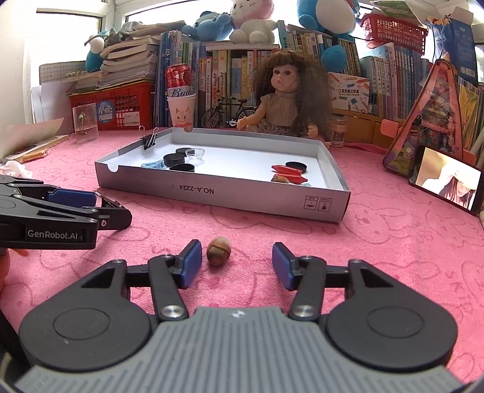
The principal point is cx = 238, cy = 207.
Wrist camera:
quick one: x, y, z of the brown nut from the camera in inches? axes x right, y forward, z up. (-0.6, 6.2, -1.6)
